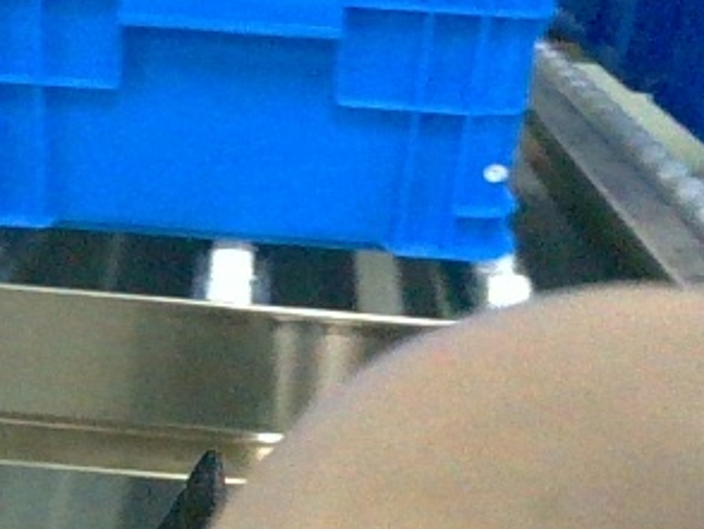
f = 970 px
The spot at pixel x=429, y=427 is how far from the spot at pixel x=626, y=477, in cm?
1.5cm

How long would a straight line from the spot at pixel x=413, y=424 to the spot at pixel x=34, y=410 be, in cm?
37.7cm

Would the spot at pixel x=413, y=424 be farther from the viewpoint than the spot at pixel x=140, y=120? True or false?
false

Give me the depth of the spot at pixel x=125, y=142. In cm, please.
47.7cm

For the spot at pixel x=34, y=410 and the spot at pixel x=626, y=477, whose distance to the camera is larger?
the spot at pixel x=34, y=410

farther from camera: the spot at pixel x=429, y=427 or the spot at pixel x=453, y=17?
the spot at pixel x=453, y=17

